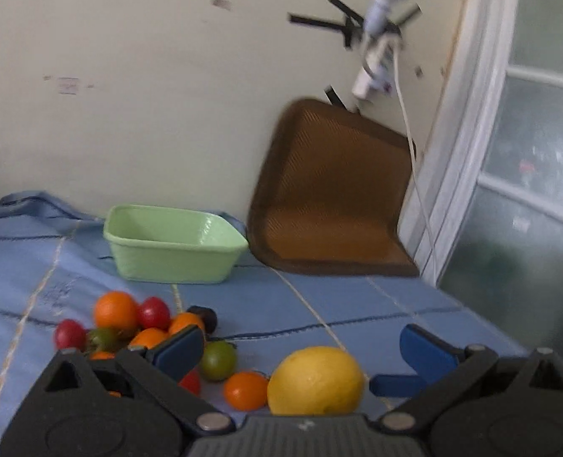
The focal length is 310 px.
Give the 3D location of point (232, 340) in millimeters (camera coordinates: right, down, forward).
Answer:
(-46, 103, 274)

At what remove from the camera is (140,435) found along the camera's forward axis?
0.049 metres

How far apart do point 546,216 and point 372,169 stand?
14.61 inches

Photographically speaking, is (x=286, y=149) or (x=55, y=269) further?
(x=286, y=149)

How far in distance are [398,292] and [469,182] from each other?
318mm

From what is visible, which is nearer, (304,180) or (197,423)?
(197,423)

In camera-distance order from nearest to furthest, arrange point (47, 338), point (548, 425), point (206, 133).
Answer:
1. point (548, 425)
2. point (47, 338)
3. point (206, 133)

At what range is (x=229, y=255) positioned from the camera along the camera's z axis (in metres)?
0.356

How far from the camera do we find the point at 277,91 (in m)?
0.492

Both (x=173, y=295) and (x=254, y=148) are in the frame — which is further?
(x=254, y=148)

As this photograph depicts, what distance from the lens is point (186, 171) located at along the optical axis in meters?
0.480

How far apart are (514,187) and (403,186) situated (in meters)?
0.257

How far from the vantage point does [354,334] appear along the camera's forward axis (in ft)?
1.088

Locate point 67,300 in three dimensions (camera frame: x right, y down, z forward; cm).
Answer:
(-21.2, 6.4, 24.8)

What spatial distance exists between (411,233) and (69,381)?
2.473 feet

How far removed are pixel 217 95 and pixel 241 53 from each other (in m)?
0.080

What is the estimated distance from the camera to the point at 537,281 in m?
0.449

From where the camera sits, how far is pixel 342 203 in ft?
2.009

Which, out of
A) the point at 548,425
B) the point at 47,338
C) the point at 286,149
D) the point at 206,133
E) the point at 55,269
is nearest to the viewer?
the point at 548,425

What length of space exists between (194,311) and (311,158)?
361 millimetres

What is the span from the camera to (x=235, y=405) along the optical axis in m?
0.191

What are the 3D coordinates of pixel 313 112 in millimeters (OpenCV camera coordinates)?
(51, -195, 501)

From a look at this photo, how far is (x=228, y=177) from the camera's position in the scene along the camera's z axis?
51.6 cm
